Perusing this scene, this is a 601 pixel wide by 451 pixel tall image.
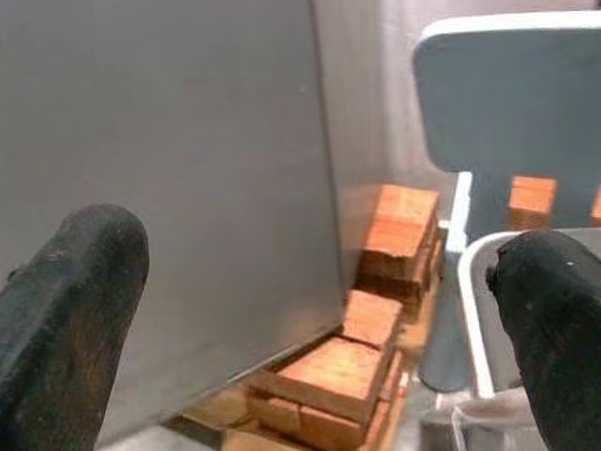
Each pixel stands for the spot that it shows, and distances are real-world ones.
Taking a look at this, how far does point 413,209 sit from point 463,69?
415 millimetres

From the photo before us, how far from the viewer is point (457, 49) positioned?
52.7 cm

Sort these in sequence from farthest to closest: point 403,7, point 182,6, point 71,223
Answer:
point 403,7 → point 182,6 → point 71,223

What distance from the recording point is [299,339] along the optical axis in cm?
73.8

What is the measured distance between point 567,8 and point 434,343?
0.511 m

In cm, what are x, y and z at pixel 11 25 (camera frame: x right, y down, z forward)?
(-20.5, -14.2, 38.4)

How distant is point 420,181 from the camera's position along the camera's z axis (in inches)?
40.22

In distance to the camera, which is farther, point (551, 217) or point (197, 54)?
point (551, 217)

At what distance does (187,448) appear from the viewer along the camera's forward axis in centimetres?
88.4

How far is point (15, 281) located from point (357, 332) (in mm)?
722

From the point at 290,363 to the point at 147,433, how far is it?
331 millimetres

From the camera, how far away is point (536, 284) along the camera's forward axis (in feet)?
0.298

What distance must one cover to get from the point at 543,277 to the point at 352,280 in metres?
0.706

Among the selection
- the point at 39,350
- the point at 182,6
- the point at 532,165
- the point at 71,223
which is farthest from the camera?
the point at 532,165

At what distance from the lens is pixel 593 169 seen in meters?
0.571

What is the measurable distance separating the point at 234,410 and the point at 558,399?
34.82 inches

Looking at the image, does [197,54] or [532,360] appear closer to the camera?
[532,360]

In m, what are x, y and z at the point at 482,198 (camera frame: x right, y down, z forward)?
(0.206, -0.031, 0.644)

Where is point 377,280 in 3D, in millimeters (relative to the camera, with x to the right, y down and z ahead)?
(122, 87, 903)

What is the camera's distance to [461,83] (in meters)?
0.549

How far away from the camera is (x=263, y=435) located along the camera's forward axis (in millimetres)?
817

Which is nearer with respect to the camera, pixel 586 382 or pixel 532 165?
pixel 586 382

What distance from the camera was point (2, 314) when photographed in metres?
0.065
